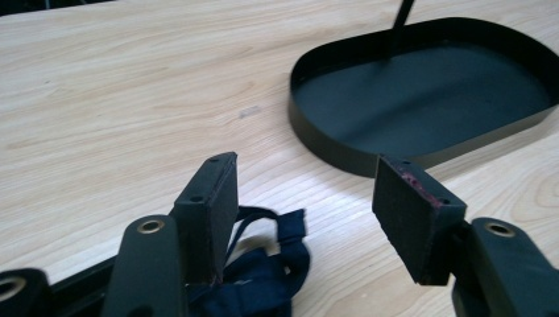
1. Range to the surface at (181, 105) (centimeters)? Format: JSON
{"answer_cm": 27.0}
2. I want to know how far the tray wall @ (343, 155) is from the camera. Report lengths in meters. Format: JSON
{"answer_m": 0.219}
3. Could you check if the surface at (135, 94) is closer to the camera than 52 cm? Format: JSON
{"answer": true}
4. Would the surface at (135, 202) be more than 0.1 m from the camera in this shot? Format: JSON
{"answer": true}
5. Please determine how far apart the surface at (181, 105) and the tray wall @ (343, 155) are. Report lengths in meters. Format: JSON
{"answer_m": 0.158}
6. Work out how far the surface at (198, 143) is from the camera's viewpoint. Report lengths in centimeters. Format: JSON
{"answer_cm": 24.3}
